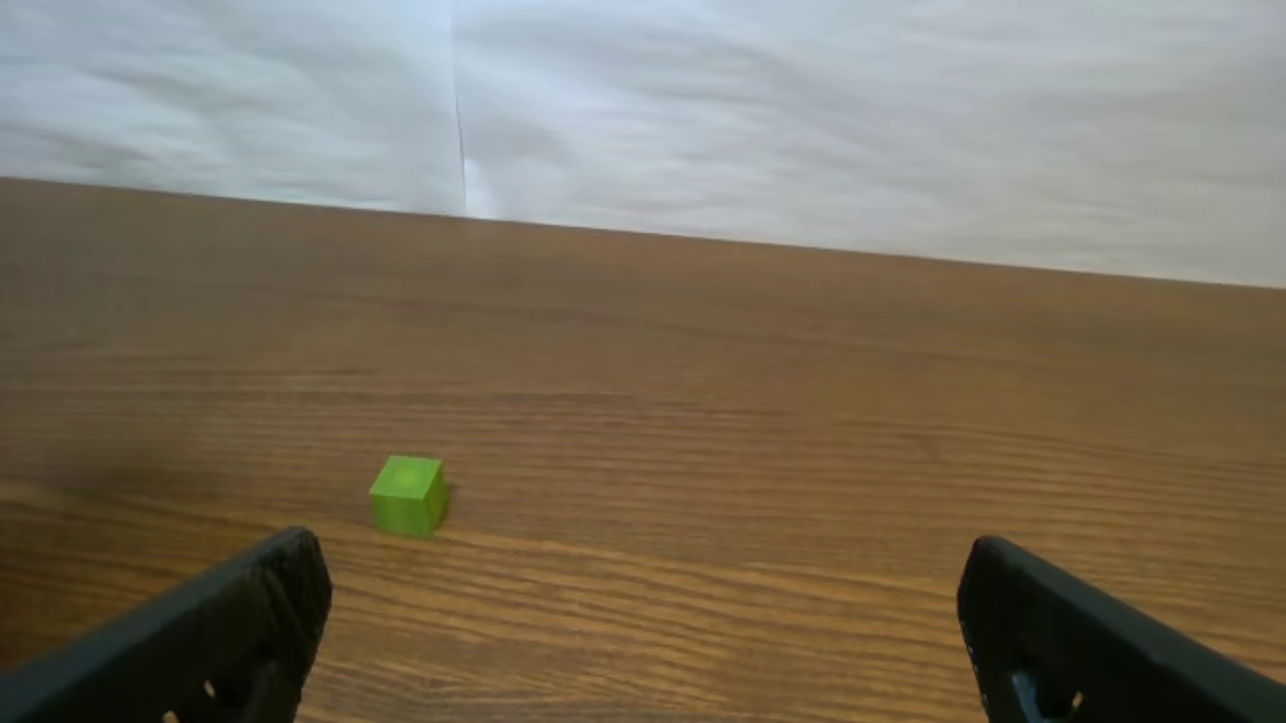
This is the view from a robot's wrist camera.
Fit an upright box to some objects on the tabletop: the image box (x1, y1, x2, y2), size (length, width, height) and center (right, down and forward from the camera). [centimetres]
green cube: [370, 456, 448, 536], [3.0, 2.7, 2.3], [-11.2, 6.6, 31.9] cm

